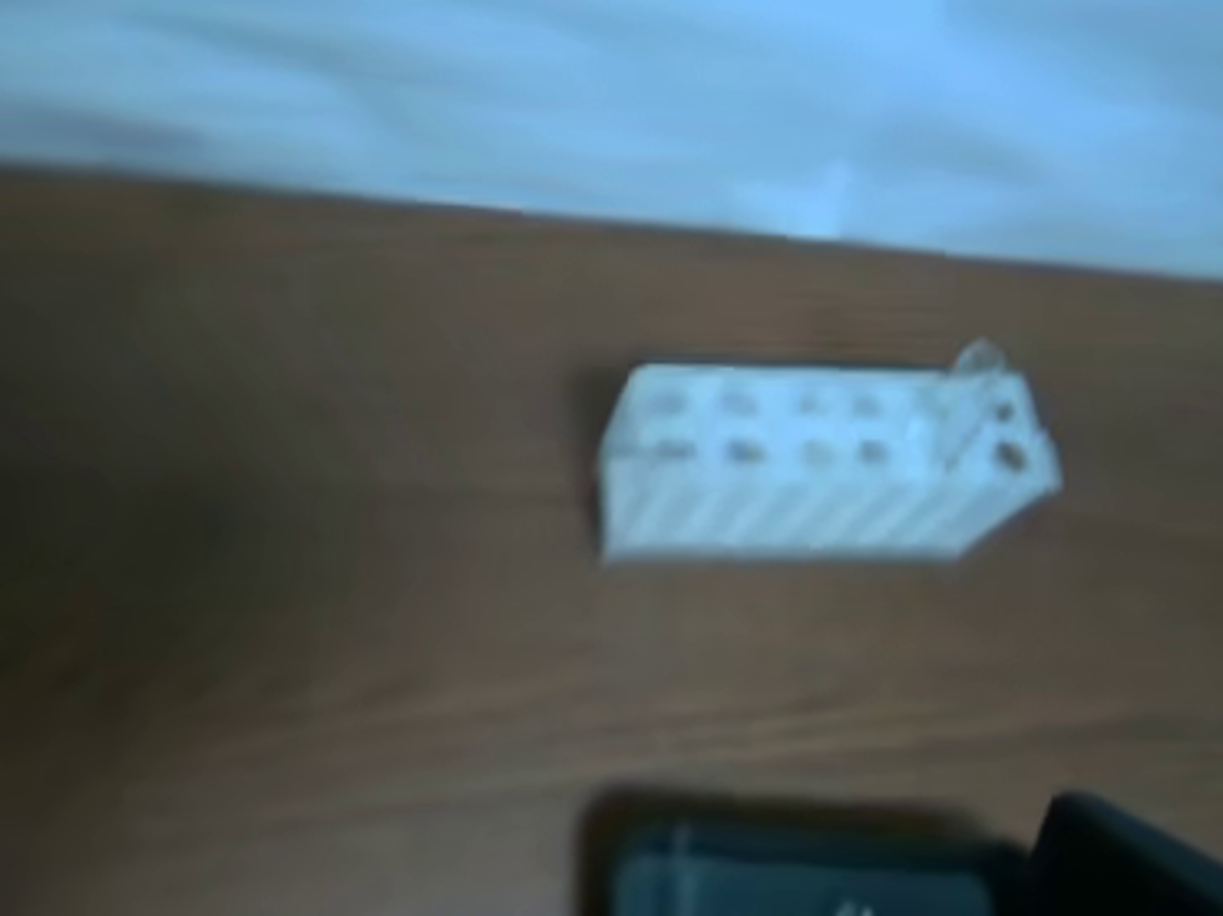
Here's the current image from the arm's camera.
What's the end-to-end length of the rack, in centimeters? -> 19.7 cm
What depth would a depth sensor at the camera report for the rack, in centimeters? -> 45.0 cm
